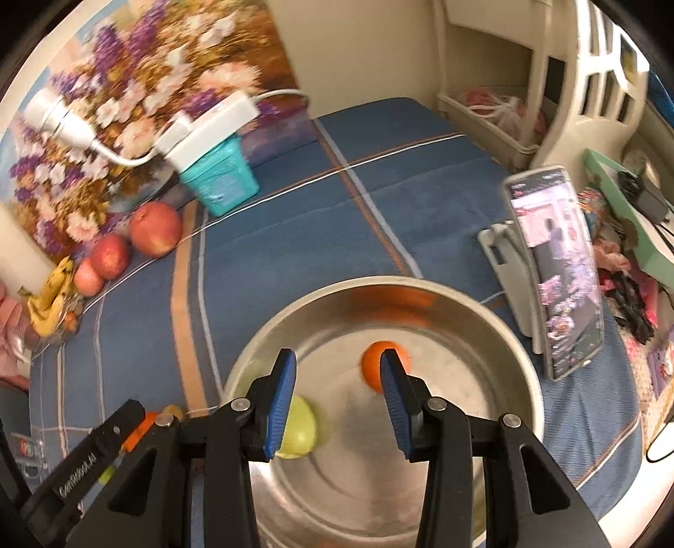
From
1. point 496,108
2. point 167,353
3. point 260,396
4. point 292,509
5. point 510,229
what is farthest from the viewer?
point 496,108

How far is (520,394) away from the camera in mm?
133

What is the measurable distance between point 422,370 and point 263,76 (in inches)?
14.56

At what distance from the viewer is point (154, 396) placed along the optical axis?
0.691ft

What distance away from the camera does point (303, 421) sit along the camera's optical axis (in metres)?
0.16

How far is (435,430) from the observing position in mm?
65

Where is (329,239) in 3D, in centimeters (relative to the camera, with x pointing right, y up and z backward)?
(-0.6, 4.8, -24.2)

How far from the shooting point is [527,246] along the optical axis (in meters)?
0.14

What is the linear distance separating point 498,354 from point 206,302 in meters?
0.26

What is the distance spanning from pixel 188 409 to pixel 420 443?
8.90 inches

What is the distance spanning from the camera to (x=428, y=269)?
209mm

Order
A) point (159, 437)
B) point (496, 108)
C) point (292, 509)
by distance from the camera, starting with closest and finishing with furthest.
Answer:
point (159, 437) → point (292, 509) → point (496, 108)

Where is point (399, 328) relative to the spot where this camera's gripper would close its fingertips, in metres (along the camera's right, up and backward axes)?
(0.047, 0.007, -0.063)

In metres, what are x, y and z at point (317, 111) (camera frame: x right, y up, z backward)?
(-0.031, 0.300, -0.361)

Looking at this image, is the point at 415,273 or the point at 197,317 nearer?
the point at 415,273

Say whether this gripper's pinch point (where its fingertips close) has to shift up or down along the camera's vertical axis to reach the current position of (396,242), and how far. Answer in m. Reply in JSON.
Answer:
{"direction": "up", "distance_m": 0.079}

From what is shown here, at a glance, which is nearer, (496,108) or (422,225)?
(422,225)

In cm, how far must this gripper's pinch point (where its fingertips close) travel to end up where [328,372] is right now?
6.8

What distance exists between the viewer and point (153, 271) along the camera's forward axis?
0.935ft

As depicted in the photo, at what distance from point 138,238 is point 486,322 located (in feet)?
1.25

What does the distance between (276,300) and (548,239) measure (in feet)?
0.73

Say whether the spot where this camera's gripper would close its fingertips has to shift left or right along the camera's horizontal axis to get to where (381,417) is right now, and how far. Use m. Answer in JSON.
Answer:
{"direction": "right", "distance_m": 0.032}

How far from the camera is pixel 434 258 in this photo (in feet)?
0.70

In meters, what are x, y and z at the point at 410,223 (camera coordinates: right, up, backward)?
(0.071, 0.063, -0.234)

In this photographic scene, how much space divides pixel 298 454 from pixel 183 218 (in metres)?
0.34

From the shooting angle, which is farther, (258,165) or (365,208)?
(258,165)

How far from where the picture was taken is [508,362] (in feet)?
0.47
